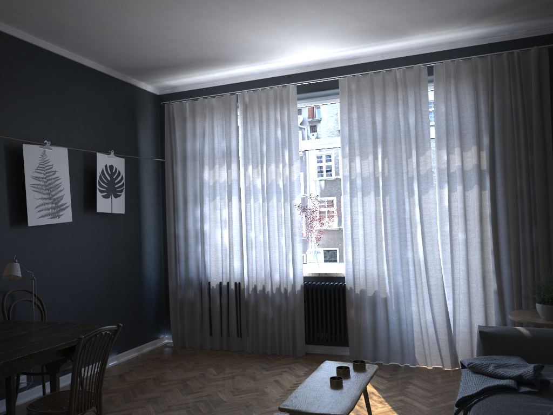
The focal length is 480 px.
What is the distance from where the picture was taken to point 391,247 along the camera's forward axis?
4502mm

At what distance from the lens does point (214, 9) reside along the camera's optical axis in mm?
3653

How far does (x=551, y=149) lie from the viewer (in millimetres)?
4086

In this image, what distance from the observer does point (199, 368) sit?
15.0ft

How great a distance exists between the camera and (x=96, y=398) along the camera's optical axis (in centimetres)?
267

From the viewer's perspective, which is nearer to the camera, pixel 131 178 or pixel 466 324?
pixel 466 324

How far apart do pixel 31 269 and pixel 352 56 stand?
3552 millimetres

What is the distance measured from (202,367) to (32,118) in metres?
2.71

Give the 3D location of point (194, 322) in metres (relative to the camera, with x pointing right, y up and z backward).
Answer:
(-0.91, -1.19, -5.31)

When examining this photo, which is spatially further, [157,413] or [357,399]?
[157,413]

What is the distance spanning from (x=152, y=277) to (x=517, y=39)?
443 cm

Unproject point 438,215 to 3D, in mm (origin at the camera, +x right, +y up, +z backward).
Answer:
(1491, -2, -4399)

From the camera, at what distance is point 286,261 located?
487 centimetres

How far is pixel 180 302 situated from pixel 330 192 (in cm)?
209

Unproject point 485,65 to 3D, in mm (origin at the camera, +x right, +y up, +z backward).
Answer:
(1859, 1331, -4266)

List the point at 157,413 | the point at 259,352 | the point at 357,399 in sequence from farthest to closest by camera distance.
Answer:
the point at 259,352
the point at 157,413
the point at 357,399

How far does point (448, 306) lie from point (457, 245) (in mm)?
566

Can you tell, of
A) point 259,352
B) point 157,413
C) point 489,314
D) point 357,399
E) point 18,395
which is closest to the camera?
point 357,399

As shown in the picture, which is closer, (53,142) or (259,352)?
(53,142)

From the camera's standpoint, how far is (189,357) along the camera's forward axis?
4.97m

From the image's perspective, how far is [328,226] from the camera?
517 centimetres

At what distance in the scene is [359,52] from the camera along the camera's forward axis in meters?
4.69

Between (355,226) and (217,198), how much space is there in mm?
1578
